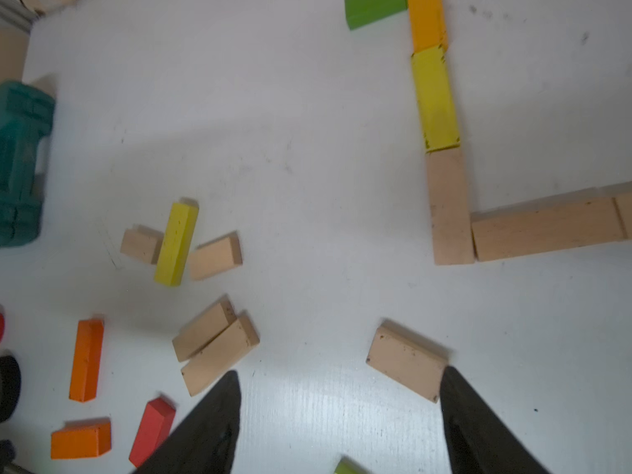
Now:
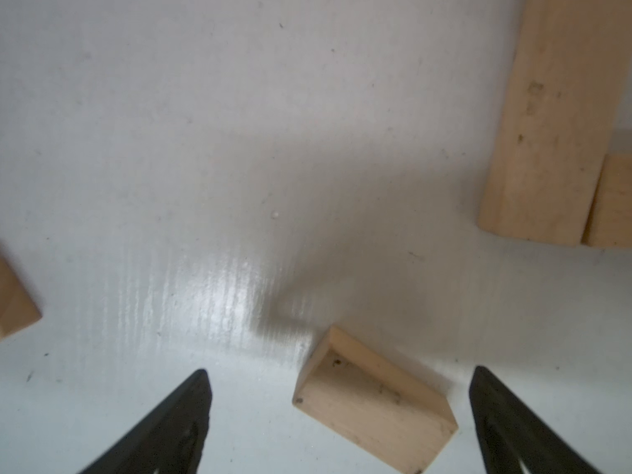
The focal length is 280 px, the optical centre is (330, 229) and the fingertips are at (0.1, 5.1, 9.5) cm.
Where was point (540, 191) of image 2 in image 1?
[448, 243]
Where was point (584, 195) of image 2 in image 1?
[467, 240]
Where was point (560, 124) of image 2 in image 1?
[447, 216]
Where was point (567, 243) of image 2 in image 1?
[469, 261]
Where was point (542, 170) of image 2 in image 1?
[445, 235]
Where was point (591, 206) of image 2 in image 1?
[473, 244]
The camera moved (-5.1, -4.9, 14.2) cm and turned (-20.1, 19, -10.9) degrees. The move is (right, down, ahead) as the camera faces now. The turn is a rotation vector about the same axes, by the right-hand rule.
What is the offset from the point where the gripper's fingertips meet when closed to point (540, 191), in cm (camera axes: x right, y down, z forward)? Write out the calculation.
Same point in image 1: (448, 243)
Lens distortion: small
Corrected for the turn = (448, 243) rotated by (20.1, -19, 10.9) degrees = (355, 158)
Shift in x = 355 − 540 = -185 px
Pixels from centre = 355 − 330 = 25 px
Depth = (focal length × move right − pixels from centre × move ahead) ÷ shift = (280 × (-5.1) − 25 × 14.2) ÷ (-185) = (-1428 − 355) ÷ (-185) = -1783 ÷ (-185) = 9.6 cm
Right of the camera = (x − centre x) × depth ÷ focal length = (540 − 330) × 9.6 ÷ 280 = 7.2 cm
Down from the camera = (y − centre y) × depth ÷ focal length = (191 − 229) × 9.6 ÷ 280 = -1.3 cm
From the fingertips = (right, down, depth) − fingertips = (7.2, -1.3, 9.6) − (0.1, 5.1, 9.5) = (7.1, -6.4, 0.1) cm
Between the fingers? no
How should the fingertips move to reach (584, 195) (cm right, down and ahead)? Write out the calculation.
Same point in image 1: (467, 240)
Lens distortion: small
Corrected for the turn = (467, 240) rotated by (20.1, -19, 10.9) degrees = (372, 159)
Shift in x = 372 − 584 = -212 px
Pixels from centre = 372 − 330 = 42 px
Depth = (focal length × move right − pixels from centre × move ahead) ÷ shift = (280 × (-5.1) − 42 × 14.2) ÷ (-212) = (-1428 − 596.4) ÷ (-212) = -2024.4 ÷ (-212) = 9.5 cm
Right of the camera = (x − centre x) × depth ÷ focal length = (584 − 330) × 9.5 ÷ 280 = 8.6 cm
Down from the camera = (y − centre y) × depth ÷ focal length = (195 − 229) × 9.5 ÷ 280 = -1.2 cm
From the fingertips = (right, down, depth) − fingertips = (8.6, -1.2, 9.5) − (0.1, 5.1, 9.5) = (8.5, -6.3, 0.0) cm
Between the fingers? no
